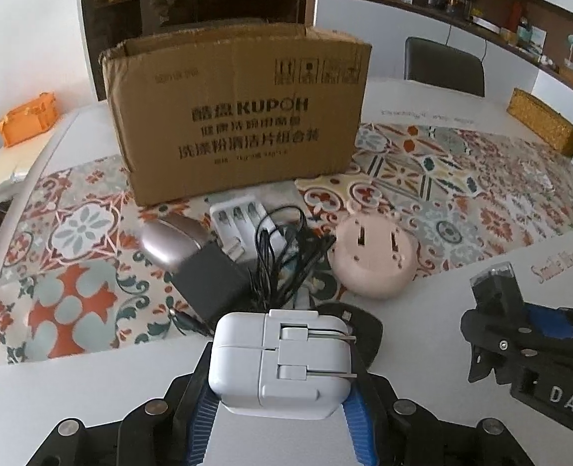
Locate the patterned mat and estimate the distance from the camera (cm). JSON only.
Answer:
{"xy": [457, 182], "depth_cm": 36.6}

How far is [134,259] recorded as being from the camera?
9.39 inches

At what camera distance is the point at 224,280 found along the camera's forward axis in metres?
0.190

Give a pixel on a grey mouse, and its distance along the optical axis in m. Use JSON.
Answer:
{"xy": [170, 244], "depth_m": 0.218}

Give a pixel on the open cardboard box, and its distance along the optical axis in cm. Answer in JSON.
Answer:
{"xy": [235, 117], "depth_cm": 24.8}

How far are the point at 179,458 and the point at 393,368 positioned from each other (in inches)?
6.66

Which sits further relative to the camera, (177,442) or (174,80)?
(174,80)

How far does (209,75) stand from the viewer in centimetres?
21.4

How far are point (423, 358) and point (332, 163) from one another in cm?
21.5

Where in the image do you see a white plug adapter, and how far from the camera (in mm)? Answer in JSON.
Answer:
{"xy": [280, 364], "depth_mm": 81}

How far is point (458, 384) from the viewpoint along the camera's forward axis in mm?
176

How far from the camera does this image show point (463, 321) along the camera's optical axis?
0.157m

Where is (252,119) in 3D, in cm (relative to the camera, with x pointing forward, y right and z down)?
(25.5, -2.9, -10.0)

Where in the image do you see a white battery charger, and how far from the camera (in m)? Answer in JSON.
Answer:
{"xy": [241, 220], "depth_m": 0.266}

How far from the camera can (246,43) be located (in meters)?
0.206

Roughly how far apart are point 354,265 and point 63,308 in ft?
0.765

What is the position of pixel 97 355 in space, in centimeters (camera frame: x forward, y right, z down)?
(17.5, -13.5, 8.3)

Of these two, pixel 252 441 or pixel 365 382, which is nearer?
pixel 365 382

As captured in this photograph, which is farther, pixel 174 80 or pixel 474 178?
pixel 474 178

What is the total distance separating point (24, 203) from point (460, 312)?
1.666ft

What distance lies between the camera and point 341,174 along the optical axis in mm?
342

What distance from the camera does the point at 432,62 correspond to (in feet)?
2.442

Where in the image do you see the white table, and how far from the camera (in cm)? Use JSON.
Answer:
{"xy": [63, 390], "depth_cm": 15.1}
